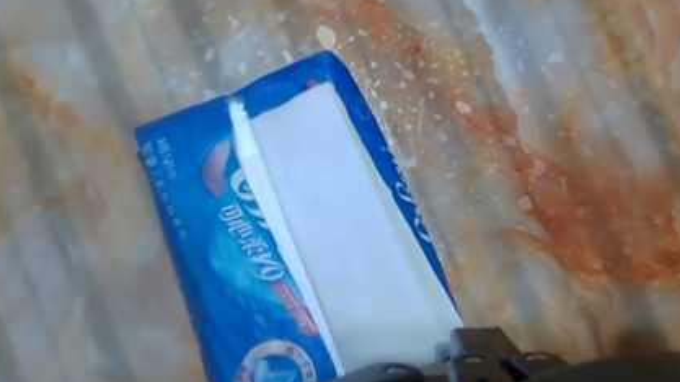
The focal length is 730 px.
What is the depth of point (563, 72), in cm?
34.7
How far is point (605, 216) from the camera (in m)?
0.341
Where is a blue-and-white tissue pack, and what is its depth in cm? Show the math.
Pixel: (315, 284)
Edges: (176, 267), (411, 197)
Apparent size = sqrt((411 - 176)^2 + (267 - 197)^2) = 245 px
True size: about 9.8 cm
Depth = focal length * true size / apparent size = 730 * 9.8 / 245 = 29.2 cm
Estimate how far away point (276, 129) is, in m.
0.285
